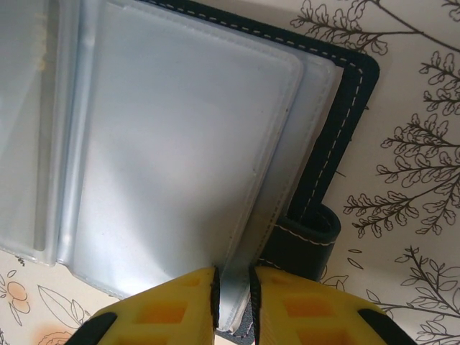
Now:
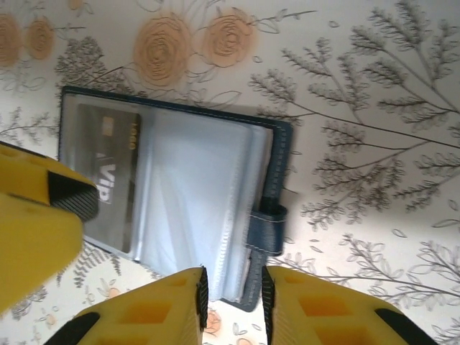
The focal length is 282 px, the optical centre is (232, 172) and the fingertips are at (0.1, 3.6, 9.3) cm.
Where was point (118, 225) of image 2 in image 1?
[23, 208]
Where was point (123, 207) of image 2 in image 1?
[30, 180]
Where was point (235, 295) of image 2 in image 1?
[228, 322]
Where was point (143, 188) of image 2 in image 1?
[68, 148]
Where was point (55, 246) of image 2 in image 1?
out of view
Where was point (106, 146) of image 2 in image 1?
out of view
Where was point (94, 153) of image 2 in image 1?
out of view
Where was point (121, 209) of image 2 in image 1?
[28, 183]
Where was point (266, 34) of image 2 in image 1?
out of view
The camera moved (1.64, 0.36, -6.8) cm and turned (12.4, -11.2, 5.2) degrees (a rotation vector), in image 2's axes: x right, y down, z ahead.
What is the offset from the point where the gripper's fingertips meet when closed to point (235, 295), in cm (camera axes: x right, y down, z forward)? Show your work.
Match in image 1: (228, 322)
Lens distortion: small
With the camera's turn undone = (228, 322) rotated by (-12.4, 11.2, -5.2) degrees = (307, 414)
Disparity in y = 414 - 295 = 119 px
Pixels from centre = 414 - 172 = 242 px
Depth = (focal length * move down - pixels from centre * move ahead) / disparity = (282 * 0.36 - 242 * (-6.8)) / 119 = (101.52 - (-1645.6)) / 119 = 1747.12 / 119 = 14.7 cm
Right of the camera = (x - centre x) * depth / focal length = (235 - 232) * 14.7 / 282 = 0.2 cm
Down from the camera = (y - centre y) * depth / focal length = (295 - 172) * 14.7 / 282 = 6.4 cm
From the fingertips = (right, down, depth) - fingertips = (0.2, 6.4, 14.7) - (0.1, 3.6, 9.3) = (0.1, 2.8, 5.4) cm
Between the fingers? no
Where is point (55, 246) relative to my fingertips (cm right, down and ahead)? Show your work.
Match in image 1: out of view, so can't triangulate
Depth by eye ≈ 8.5 cm
Right of the camera = (x - centre x) * depth / focal length = (55 - 232) * 8.5 / 282 = -5.3 cm
Down from the camera = (y - centre y) * depth / focal length = (246 - 172) * 8.5 / 282 = 2.2 cm
From the fingertips = (right, down, depth) - fingertips = (-5.3, 2.2, 8.5) - (0.1, 3.6, 9.3) = (-5.4, -1.4, -0.8) cm
Between the fingers? no
